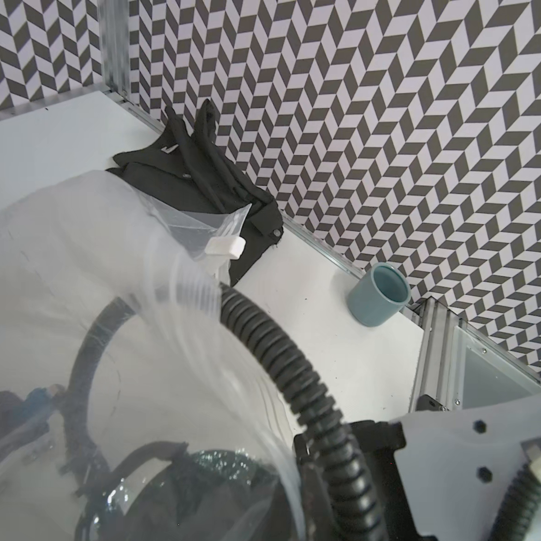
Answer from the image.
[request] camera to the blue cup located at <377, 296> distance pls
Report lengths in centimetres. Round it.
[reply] 46 cm from the camera.
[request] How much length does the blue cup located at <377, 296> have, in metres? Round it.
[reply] Best guess, 0.10 m.
